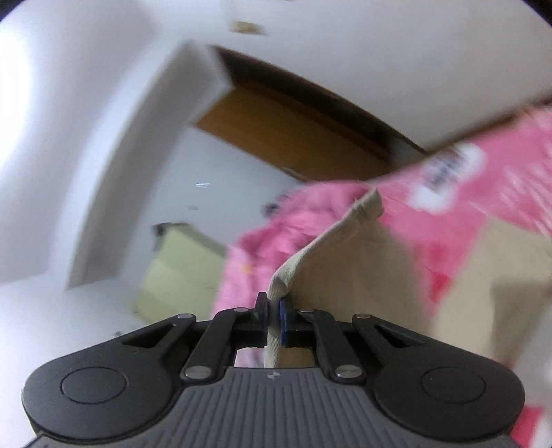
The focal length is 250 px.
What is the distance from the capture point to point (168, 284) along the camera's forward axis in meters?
2.355

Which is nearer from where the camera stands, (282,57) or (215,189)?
(282,57)

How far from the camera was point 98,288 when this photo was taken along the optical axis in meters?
2.395

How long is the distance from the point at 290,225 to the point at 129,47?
236.0 cm

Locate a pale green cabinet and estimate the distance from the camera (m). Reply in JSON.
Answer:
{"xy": [176, 272], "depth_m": 2.373}

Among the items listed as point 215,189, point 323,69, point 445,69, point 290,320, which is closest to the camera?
point 290,320

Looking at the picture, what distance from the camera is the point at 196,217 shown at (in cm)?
273.8

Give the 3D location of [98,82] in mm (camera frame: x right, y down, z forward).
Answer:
(-1612, -1423, 1632)

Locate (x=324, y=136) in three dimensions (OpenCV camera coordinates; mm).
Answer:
(525, -1031, 2488)

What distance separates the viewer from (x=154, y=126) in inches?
99.70

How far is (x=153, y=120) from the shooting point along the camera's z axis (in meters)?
2.473

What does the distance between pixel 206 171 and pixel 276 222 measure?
1.878 m

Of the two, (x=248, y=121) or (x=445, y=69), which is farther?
(x=248, y=121)

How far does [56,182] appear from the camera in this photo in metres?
1.717

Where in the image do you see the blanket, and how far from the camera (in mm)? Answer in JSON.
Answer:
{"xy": [483, 193], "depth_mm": 334}

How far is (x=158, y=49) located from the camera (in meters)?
1.744

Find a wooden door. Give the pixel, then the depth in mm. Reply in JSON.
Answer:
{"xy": [293, 138], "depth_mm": 2413}

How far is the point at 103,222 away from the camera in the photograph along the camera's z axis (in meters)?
2.435

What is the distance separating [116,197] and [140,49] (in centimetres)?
162.5

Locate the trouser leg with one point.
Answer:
(345, 269)

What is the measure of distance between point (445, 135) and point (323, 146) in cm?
127.9
